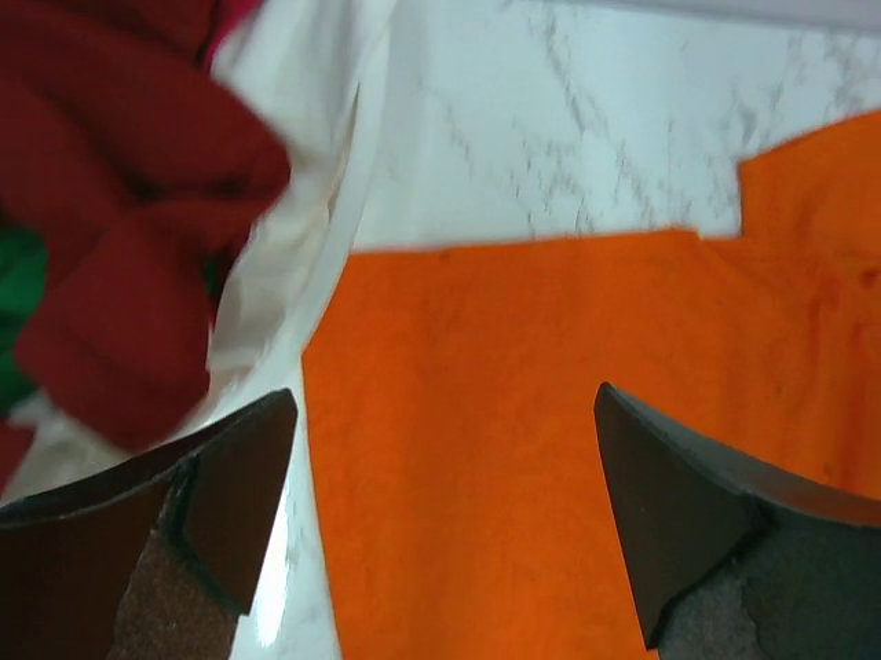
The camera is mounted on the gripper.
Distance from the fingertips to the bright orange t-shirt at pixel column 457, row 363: 25.0 cm.
